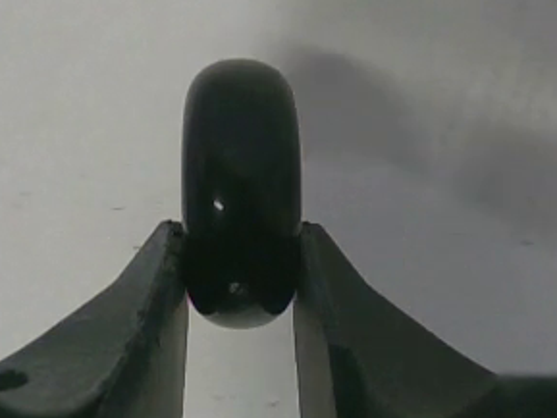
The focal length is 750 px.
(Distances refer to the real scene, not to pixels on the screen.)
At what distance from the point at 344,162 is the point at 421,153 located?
0.018 meters

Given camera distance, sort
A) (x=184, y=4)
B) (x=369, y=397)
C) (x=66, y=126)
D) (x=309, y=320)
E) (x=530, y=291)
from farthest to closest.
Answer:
(x=66, y=126)
(x=184, y=4)
(x=530, y=291)
(x=309, y=320)
(x=369, y=397)

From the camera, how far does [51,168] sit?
8.28 inches

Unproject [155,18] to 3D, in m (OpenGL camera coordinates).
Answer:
(-0.032, 0.049, -0.190)

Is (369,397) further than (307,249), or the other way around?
(307,249)

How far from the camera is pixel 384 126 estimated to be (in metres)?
0.168

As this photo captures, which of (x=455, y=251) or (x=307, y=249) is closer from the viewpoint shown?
(x=307, y=249)

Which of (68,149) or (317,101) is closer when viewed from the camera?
(317,101)

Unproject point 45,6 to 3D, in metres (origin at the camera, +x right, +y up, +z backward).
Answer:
(-0.066, 0.057, -0.205)

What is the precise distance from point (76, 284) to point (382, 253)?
90 mm

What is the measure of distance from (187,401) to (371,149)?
0.083 m

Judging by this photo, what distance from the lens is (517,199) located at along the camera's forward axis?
157mm

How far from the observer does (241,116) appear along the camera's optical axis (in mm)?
122

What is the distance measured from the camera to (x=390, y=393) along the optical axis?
0.072 meters

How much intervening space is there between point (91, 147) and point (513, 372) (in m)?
0.120

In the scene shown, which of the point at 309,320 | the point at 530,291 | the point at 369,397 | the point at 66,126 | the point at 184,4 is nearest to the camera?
the point at 369,397

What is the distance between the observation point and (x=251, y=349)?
0.189 metres

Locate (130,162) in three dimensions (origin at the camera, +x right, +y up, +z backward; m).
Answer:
(-0.040, 0.012, -0.199)

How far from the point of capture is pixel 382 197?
0.557ft

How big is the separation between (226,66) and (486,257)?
0.071 m

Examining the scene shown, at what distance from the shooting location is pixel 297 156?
0.127 meters

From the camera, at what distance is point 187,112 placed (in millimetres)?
129

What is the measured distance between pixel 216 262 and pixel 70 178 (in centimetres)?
9.8
